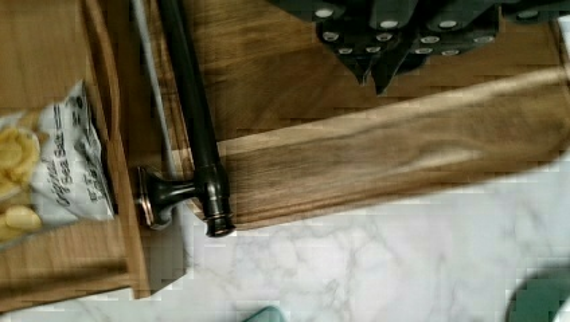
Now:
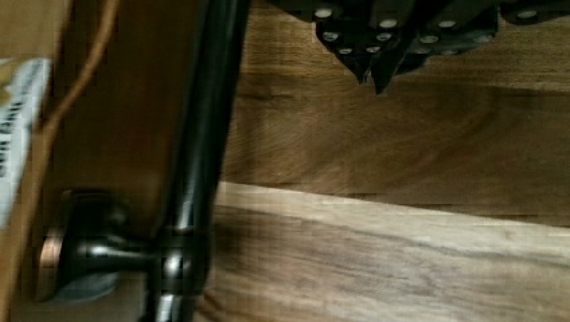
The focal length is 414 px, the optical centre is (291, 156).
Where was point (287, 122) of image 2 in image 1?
[229, 97]
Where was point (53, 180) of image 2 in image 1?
[130, 164]
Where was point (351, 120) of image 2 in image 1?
[267, 83]
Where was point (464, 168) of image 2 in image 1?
[337, 90]
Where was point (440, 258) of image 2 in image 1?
[340, 141]
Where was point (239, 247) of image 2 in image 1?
[231, 178]
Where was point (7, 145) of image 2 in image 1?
[69, 164]
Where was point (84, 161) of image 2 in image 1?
[135, 152]
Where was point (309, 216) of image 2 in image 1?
[264, 146]
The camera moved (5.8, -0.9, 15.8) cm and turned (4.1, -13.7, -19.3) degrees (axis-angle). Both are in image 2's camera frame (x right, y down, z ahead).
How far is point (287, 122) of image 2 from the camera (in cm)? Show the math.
Same point in image 1: (229, 97)
Lens distortion: small
With the camera's turn undone = (229, 97) rotated by (-4.1, 13.7, 19.3) degrees = (345, 126)
Parallax in x = 345 - 287 = 58 px
Pixels from centre = 345 - 291 = 54 px
Depth = (focal length * move right - pixels from centre * move ahead) / parallax = (414 * 5.8 - 54 * 15.8) / 58 = (2401.2 - 853.2) / 58 = 1548 / 58 = 26.7 cm
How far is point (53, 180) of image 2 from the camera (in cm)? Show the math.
Same point in image 1: (130, 164)
Lens distortion: small
With the camera's turn undone = (130, 164) rotated by (-4.1, 13.7, 19.3) degrees = (236, 157)
Parallax in x = 236 - 53 = 183 px
Pixels from centre = 236 - 291 = -55 px
Depth = (focal length * move right - pixels from centre * move ahead) / parallax = (414 * 5.8 - (-55) * 15.8) / 183 = (2401.2 - (-869)) / 183 = 3270.2 / 183 = 17.9 cm
